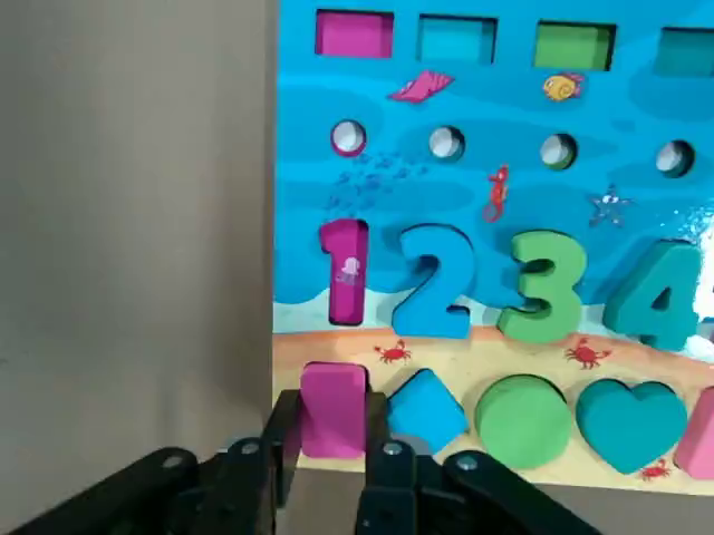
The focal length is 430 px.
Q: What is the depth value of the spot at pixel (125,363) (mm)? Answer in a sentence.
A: Seen from the camera, the spot at pixel (125,363) lies at a depth of 176 millimetres.
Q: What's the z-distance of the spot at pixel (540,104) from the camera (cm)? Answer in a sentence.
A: Along the camera's viewing axis, the spot at pixel (540,104) is 15.0 centimetres out.
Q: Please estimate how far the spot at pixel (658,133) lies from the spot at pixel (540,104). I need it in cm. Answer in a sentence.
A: The spot at pixel (540,104) lies at a distance from the spot at pixel (658,133) of about 4.3 centimetres.
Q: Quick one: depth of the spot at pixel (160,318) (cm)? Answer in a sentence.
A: The z-distance from the camera to the spot at pixel (160,318) is 17.2 centimetres.
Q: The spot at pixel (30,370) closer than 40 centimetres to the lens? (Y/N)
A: Y
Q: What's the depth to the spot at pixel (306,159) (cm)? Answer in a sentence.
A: From the lens, the spot at pixel (306,159) is about 15.6 centimetres away.
